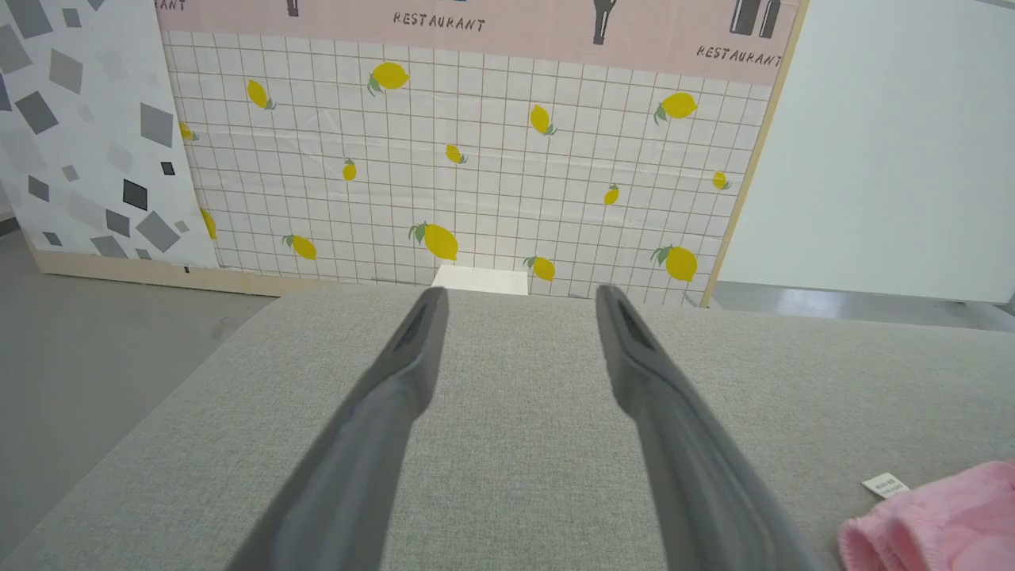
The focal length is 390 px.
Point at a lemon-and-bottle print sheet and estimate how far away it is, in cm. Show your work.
Pixel: (480, 133)
Opposite edges: (188, 152), (752, 152)
Apparent span = 752 − 188 = 564 px
Real span ≈ 125.0 cm
Depth = focal length × real span / apparent span = 390 × 125.0 / 564 = 86.4 cm
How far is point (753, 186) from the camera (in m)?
1.021
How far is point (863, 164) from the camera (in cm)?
98.5
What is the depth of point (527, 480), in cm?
23.2
